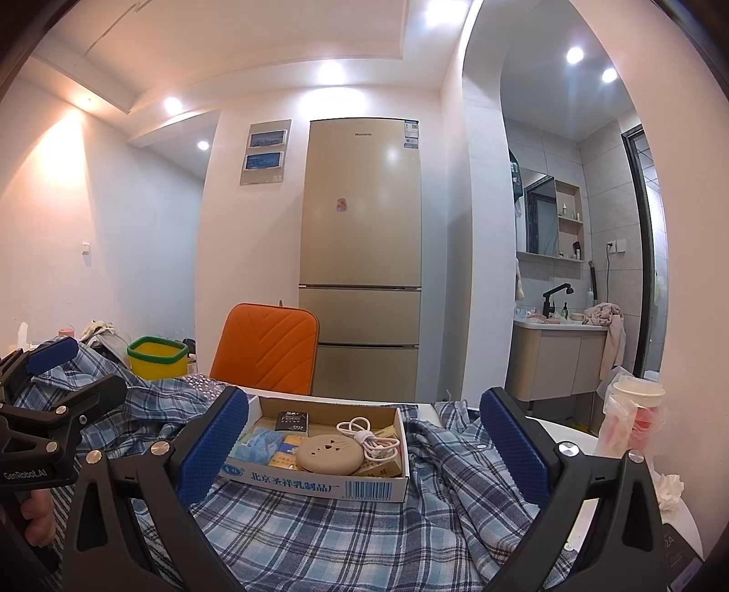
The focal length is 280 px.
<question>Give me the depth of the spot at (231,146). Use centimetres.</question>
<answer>~165.0 centimetres.</answer>
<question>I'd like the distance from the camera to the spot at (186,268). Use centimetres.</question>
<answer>~297.9 centimetres.</answer>
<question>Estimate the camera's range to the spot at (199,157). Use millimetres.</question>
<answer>~2441 millimetres.</answer>
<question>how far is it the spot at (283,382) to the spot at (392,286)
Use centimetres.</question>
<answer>~68.6 centimetres.</answer>
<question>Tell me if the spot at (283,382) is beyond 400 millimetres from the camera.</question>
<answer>Yes.</answer>
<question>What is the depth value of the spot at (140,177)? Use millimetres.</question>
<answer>~2023 millimetres.</answer>
